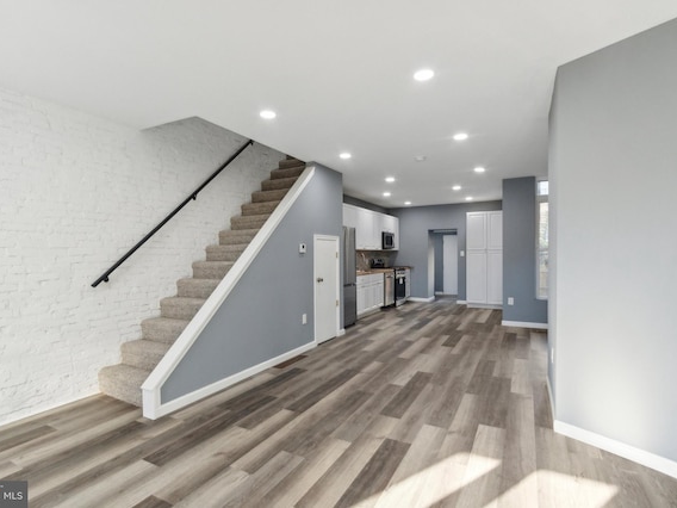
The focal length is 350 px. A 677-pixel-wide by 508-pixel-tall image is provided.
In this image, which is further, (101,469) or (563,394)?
(563,394)

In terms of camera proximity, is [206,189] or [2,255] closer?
[2,255]

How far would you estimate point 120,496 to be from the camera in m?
1.96

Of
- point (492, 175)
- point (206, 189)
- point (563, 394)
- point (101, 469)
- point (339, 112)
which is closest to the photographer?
point (101, 469)

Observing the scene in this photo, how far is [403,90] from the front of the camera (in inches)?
115

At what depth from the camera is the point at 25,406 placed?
2866mm

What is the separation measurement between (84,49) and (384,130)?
8.82 ft

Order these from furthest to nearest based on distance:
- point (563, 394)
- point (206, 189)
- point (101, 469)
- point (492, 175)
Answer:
point (492, 175), point (206, 189), point (563, 394), point (101, 469)

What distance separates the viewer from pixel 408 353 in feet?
15.9

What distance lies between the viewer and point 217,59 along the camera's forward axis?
7.91 ft

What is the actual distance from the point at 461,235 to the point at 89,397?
8413mm

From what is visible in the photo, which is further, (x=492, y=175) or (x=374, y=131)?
(x=492, y=175)

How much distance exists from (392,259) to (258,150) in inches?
219

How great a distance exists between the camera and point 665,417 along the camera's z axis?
224cm

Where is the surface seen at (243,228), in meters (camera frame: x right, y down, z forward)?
(-1.36, -0.37, 4.99)

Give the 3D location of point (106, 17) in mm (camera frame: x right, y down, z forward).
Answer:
(-1322, -1348, 1958)

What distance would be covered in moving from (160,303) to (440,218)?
7545mm

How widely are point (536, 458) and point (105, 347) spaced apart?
3.82 metres

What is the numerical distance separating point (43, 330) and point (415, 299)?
8.36 metres

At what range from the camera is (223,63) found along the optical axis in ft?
8.11

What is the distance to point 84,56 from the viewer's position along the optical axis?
7.70 ft

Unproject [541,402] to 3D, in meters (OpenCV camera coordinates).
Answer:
(1.86, 1.36, 3.30)

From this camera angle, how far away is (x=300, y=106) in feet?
10.5
